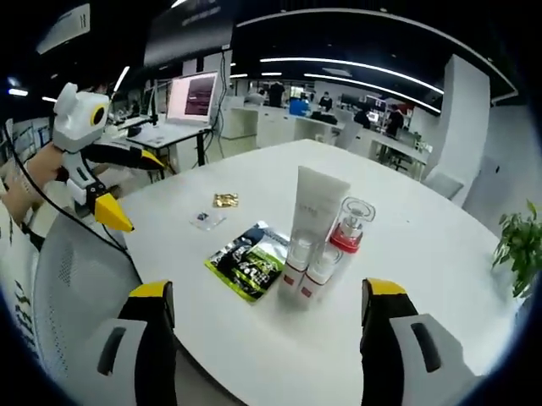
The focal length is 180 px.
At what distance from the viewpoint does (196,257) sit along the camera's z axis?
302 millimetres

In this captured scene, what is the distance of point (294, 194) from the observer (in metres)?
0.52

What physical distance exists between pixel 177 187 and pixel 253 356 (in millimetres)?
492

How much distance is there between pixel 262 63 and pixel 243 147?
3.42 metres

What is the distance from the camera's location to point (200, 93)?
60.8 centimetres

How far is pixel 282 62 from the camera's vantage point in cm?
412.0

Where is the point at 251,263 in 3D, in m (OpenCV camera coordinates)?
(-0.029, 0.106, 0.304)

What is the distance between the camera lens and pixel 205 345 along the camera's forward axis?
17.3 centimetres

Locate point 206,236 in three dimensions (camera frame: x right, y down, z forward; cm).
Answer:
(-12.7, 6.8, 35.0)

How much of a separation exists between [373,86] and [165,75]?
569.2cm

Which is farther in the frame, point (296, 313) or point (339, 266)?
point (296, 313)

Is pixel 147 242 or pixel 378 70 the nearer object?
pixel 147 242

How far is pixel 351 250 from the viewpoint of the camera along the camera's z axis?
181mm

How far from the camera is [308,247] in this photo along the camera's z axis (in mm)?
191

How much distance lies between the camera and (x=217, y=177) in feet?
1.88

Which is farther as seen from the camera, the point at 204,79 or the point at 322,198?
the point at 204,79

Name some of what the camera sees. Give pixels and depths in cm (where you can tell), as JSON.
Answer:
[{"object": "tall white tube", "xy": [313, 211], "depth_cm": 20.3}, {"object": "black-and-green sachet", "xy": [248, 260], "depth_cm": 31.0}, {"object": "red collar", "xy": [345, 243], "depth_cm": 18.5}, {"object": "white table", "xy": [423, 254]}]

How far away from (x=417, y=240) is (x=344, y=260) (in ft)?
1.27
